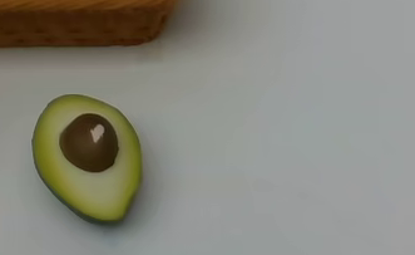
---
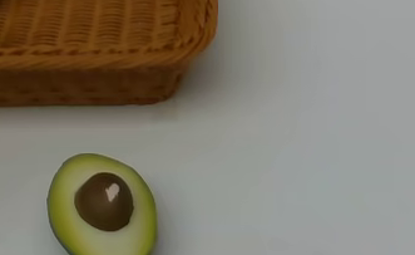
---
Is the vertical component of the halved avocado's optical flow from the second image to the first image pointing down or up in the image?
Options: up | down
up
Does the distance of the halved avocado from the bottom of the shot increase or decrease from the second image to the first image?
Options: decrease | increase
increase
